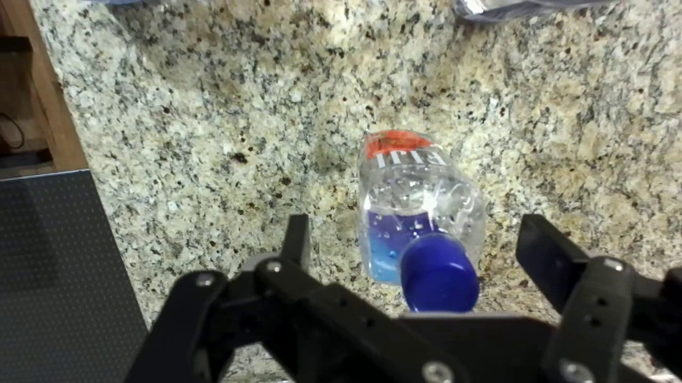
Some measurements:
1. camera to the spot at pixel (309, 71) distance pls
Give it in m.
0.299 m
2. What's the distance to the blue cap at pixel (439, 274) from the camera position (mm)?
151 mm
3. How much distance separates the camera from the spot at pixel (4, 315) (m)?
1.440 m
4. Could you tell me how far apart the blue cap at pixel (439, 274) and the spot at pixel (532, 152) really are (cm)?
21.1 cm
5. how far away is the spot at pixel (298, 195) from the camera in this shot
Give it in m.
0.333 m
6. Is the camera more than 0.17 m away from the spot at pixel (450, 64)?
yes
